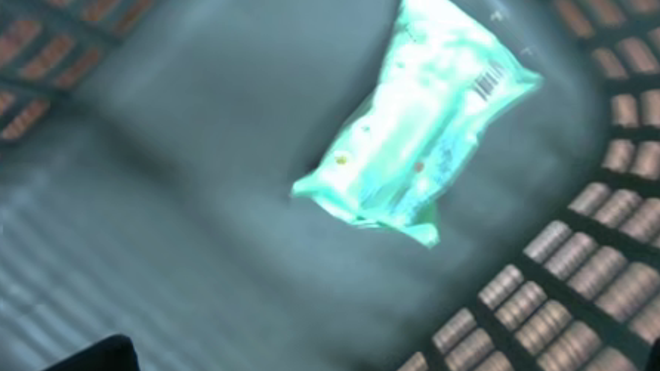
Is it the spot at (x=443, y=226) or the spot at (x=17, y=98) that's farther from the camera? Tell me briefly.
The farther one is the spot at (x=443, y=226).
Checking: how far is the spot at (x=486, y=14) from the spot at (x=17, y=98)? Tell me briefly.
23.7 centimeters or so.
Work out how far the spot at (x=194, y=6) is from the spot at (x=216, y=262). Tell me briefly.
About 13.9 centimeters, straight-line.
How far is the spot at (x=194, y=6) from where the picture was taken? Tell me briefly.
It's about 26.0 centimeters away.
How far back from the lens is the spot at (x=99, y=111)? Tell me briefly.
The spot at (x=99, y=111) sits about 26.5 centimeters away.
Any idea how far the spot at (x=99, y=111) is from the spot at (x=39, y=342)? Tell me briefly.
About 13.7 centimeters apart.
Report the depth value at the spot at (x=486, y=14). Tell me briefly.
Its depth is about 26.3 centimeters.
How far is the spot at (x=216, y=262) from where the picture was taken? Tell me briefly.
Approximately 28.3 centimeters.
